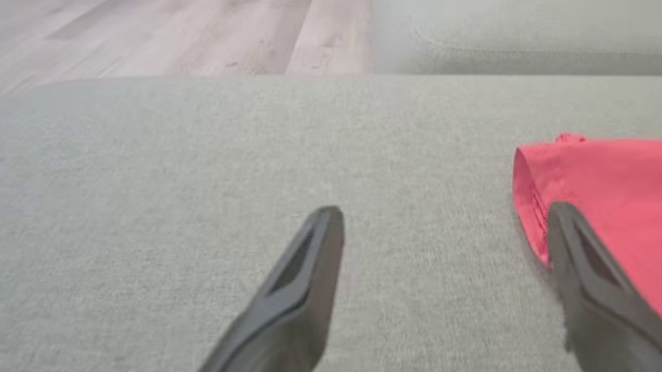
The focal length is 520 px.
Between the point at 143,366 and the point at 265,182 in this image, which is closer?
the point at 143,366

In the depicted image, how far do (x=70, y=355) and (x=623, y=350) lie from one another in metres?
0.227

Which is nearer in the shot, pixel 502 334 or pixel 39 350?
pixel 502 334

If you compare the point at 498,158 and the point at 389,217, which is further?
the point at 498,158

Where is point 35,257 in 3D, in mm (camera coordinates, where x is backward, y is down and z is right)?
(-285, 35, -143)

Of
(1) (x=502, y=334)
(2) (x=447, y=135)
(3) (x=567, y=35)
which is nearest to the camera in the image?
(1) (x=502, y=334)

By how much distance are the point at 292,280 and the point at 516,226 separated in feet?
0.680

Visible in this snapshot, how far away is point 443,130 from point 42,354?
257mm

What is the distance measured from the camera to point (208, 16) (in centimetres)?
189.5

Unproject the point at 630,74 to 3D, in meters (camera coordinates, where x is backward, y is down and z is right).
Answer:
(-0.645, -0.156, 0.412)

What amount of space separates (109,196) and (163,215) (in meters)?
0.042

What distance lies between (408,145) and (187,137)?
0.496 ft

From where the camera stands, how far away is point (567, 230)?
0.087 meters

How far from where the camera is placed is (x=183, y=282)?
0.260 metres

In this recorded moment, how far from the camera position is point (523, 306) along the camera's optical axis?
0.228 metres

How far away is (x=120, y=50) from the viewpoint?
1603mm

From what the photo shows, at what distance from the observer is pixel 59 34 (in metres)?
1.725

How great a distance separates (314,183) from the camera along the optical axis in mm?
314

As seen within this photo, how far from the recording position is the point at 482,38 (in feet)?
2.171

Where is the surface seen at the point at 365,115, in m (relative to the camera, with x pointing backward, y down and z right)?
(-0.390, -0.053, 0.026)

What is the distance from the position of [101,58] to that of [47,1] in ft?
2.235

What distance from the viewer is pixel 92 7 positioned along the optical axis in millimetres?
1957

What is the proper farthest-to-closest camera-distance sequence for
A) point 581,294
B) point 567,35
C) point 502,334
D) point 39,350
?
point 567,35
point 39,350
point 502,334
point 581,294
